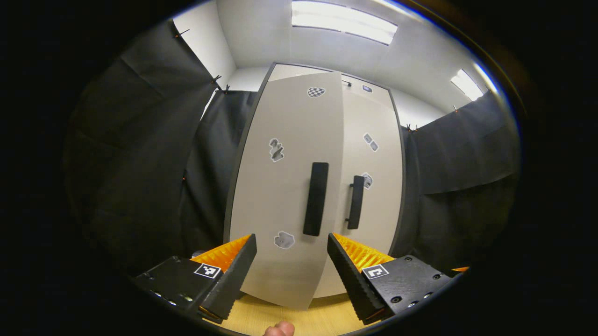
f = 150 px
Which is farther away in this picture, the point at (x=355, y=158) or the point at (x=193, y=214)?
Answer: The point at (x=193, y=214)
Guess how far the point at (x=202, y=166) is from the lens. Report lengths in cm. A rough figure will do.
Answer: About 79 centimetres
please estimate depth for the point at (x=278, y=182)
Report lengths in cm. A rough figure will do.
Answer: About 32 centimetres
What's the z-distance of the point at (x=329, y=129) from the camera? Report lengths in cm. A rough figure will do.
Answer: About 30 centimetres
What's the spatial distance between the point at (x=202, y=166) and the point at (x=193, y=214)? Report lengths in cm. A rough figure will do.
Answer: About 35 centimetres
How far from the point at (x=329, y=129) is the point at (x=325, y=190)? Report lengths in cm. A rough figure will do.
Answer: About 14 centimetres
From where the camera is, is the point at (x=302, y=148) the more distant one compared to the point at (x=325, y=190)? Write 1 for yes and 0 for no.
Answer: 1
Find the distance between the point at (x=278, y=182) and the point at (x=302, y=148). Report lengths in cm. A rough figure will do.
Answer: About 10 centimetres
